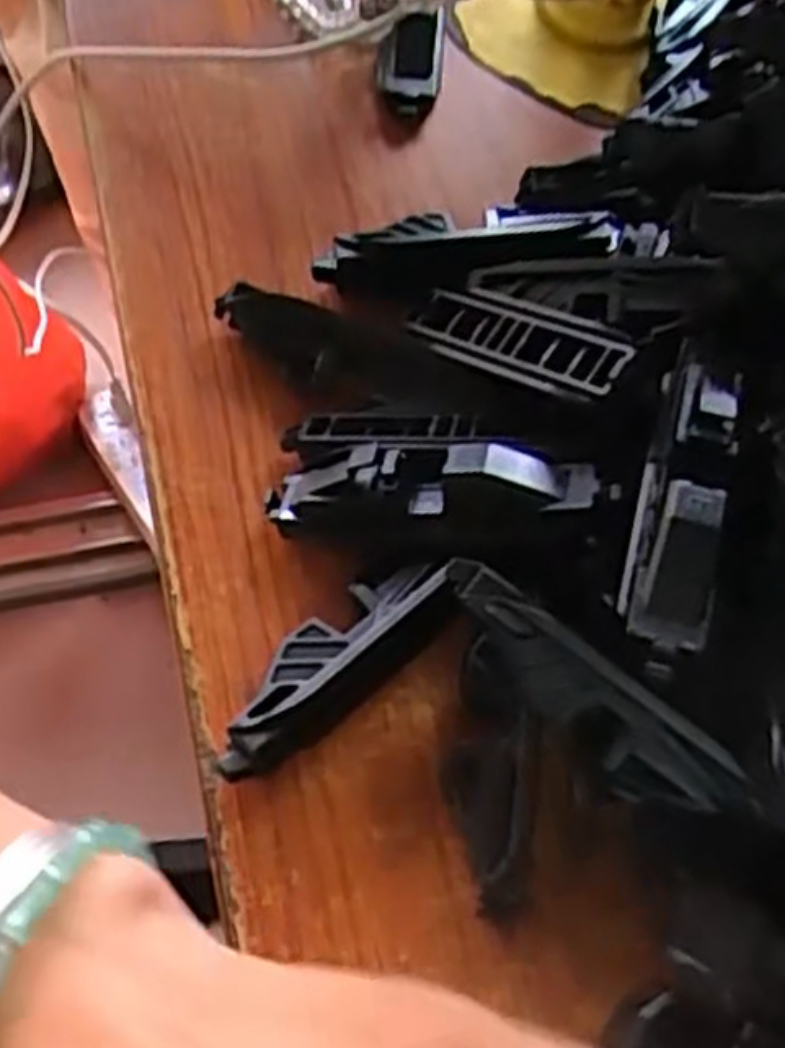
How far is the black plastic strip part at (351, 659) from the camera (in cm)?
26.6
